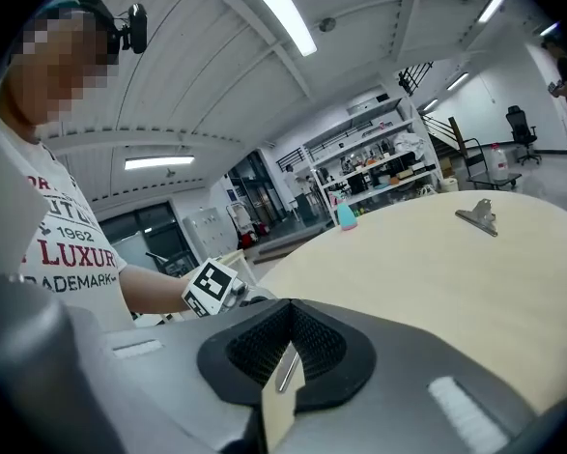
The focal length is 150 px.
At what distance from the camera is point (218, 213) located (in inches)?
157.66

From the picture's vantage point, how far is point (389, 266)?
0.300 meters

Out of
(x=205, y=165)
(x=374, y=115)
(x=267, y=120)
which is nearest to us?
(x=374, y=115)

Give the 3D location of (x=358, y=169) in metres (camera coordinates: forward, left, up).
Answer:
(2.000, -1.162, 0.890)

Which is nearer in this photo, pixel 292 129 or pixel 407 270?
pixel 407 270

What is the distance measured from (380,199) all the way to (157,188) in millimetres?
5027

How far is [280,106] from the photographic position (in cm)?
240.6

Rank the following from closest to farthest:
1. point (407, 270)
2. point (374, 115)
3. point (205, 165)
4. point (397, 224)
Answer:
1. point (407, 270)
2. point (397, 224)
3. point (374, 115)
4. point (205, 165)

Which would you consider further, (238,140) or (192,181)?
(192,181)

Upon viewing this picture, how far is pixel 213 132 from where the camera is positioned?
2401mm

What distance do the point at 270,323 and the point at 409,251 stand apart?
0.400m

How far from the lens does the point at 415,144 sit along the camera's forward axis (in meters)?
1.364

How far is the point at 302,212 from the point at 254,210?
1.800 m

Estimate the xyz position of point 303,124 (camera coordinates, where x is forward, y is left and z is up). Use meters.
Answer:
(4.165, -0.638, 3.396)

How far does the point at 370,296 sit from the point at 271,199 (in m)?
5.245

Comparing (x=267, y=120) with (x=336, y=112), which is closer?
(x=267, y=120)

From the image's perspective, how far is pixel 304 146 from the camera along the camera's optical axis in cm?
230.1

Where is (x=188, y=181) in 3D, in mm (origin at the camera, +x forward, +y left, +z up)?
(3645, 2688, 1275)

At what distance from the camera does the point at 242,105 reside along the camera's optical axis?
6.644 ft

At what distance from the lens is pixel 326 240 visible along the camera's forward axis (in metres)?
0.688

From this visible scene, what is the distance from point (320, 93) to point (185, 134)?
2.538 metres

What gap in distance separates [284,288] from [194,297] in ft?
1.014

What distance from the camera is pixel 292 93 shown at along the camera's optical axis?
6.882 feet
